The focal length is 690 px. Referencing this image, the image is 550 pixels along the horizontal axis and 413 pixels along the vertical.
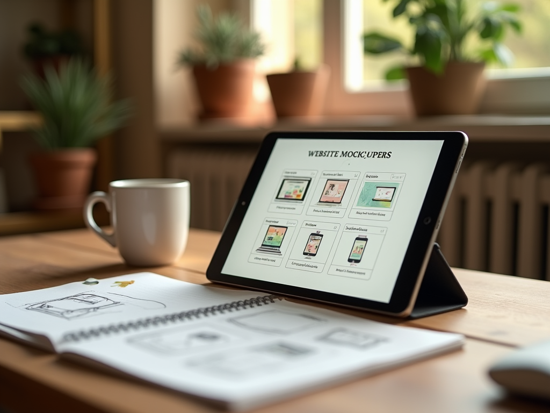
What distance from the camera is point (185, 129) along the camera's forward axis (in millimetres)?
2156

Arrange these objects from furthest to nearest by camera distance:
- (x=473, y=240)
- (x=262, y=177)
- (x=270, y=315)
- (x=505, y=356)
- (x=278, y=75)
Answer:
1. (x=278, y=75)
2. (x=473, y=240)
3. (x=262, y=177)
4. (x=270, y=315)
5. (x=505, y=356)

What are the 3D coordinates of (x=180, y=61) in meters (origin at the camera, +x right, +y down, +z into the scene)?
(-0.29, -0.44, 2.09)

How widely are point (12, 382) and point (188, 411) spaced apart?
0.19 m

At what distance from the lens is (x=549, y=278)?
1487mm

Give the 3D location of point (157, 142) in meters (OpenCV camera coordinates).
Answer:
(-0.39, -0.21, 2.29)

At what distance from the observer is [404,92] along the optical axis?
1.98 m

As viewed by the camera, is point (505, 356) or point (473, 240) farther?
point (473, 240)

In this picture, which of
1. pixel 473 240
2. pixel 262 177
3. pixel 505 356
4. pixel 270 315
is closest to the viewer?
pixel 505 356

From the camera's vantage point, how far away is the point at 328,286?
73cm

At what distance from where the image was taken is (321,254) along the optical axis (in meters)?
0.76

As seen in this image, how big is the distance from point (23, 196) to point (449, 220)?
148cm

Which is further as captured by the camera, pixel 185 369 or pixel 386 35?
pixel 386 35

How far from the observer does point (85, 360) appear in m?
0.54

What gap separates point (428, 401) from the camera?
18.2 inches

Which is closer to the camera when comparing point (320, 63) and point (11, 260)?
point (11, 260)

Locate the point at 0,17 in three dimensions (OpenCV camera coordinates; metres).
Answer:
(-0.91, -0.63, 2.28)

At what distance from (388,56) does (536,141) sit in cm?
58

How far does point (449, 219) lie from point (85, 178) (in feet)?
3.75

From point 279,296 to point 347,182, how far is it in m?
0.16

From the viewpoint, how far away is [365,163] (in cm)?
80

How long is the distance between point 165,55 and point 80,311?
169 cm

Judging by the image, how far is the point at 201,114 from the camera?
7.17ft
